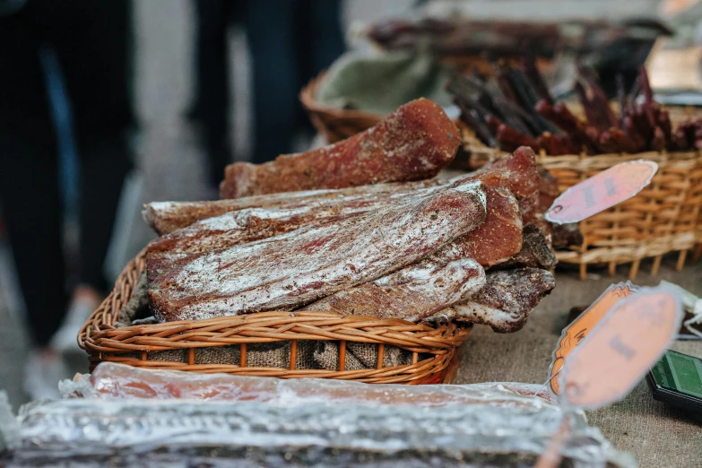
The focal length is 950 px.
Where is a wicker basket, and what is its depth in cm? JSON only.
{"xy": [269, 332], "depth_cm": 68.6}
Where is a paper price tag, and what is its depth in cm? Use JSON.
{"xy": [620, 349], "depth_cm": 58.9}
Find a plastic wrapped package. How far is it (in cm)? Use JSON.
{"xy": [295, 437], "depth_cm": 58.9}
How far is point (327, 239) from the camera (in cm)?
73.5
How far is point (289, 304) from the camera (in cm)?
72.1
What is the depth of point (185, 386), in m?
0.645
